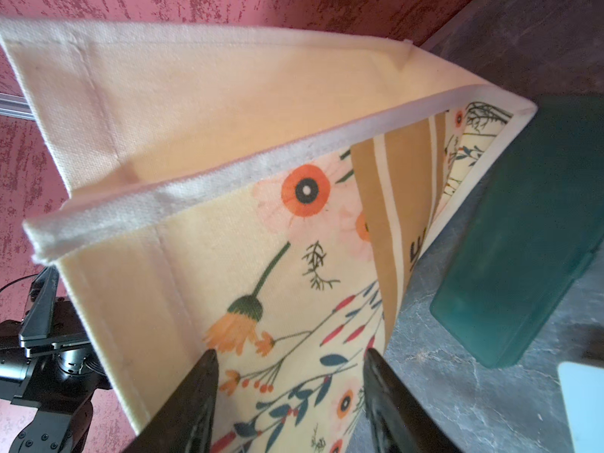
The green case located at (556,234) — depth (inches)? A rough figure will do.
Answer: Looks like 7 inches.
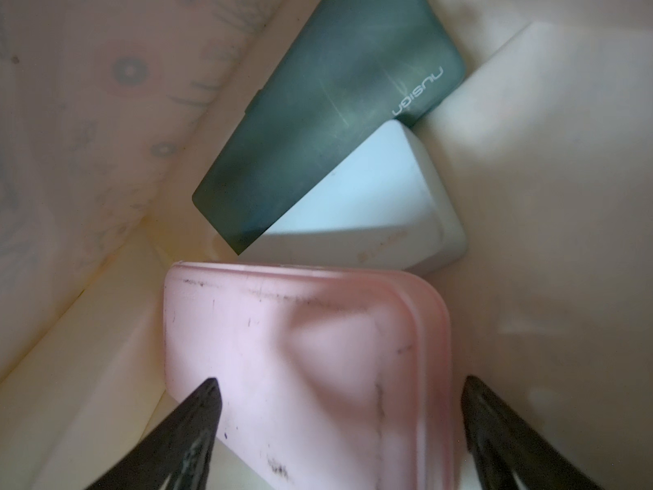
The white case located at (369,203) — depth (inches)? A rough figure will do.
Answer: Looks like 5 inches.
